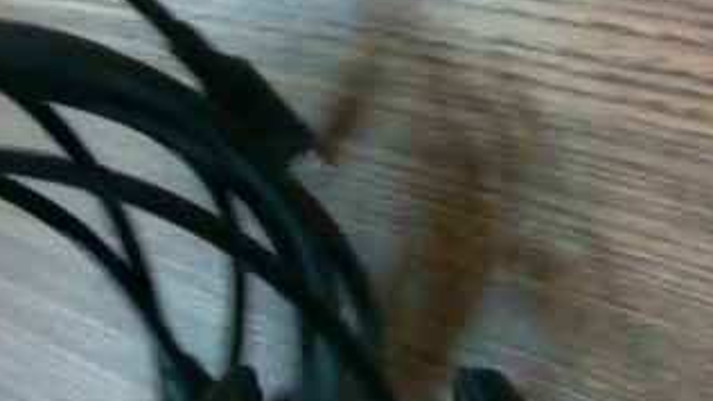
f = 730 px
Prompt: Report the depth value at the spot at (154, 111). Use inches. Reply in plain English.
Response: Along the camera's viewing axis, the spot at (154, 111) is 4.4 in out.

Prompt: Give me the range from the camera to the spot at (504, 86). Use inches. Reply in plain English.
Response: The estimated depth of the spot at (504, 86) from the camera is 5.1 in.

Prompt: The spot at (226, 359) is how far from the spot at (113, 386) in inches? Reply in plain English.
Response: Measured in 3D, the distance from the spot at (113, 386) to the spot at (226, 359) is 1.7 in.

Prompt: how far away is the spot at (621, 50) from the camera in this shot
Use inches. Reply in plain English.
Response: In camera coordinates, the spot at (621, 50) has a depth of 4.6 in.

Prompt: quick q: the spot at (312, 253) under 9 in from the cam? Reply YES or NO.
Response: YES

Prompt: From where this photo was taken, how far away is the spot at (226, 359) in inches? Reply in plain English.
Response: In camera coordinates, the spot at (226, 359) has a depth of 6.8 in.

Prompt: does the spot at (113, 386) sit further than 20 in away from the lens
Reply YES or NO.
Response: NO

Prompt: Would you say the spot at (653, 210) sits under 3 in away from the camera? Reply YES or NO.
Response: NO

